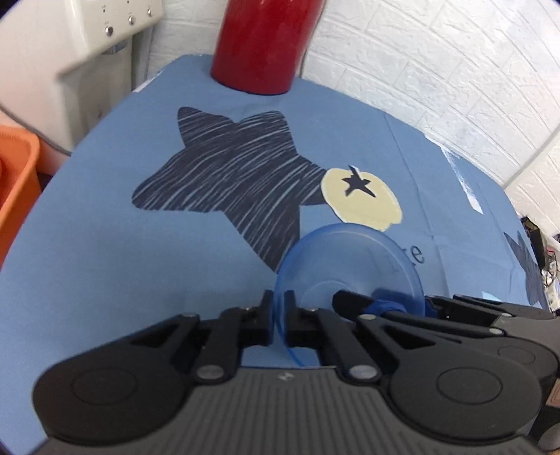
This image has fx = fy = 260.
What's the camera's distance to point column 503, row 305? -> 134 millimetres
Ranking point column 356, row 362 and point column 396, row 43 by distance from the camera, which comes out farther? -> point column 396, row 43
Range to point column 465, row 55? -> 334 millimetres
